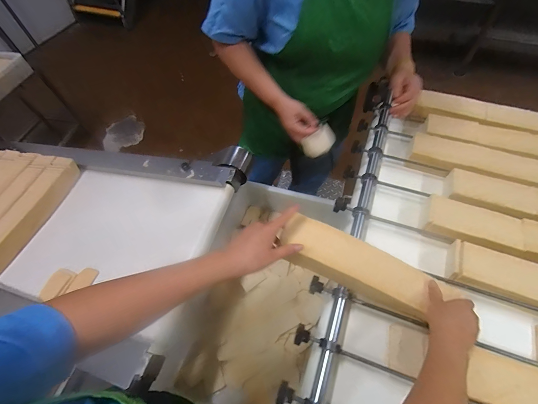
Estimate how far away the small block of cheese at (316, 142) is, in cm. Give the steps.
Endpoints: (304, 153), (332, 130)
Physical span ≈ 10.3 cm
Apparent span = √((332 − 304)² + (153 − 130)²) = 36 px
Focal length ≈ 260 px
Depth = focal length × physical span ÷ apparent span = 260 × 10.3 ÷ 36 = 74.4 cm
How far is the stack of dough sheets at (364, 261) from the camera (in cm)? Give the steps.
Endpoints: (281, 231), (427, 304)
Physical span ≈ 29.1 cm
Apparent span = √((427 − 281)² + (304 − 231)²) = 163 px
Depth = focal length × physical span ÷ apparent span = 260 × 29.1 ÷ 163 = 46.4 cm
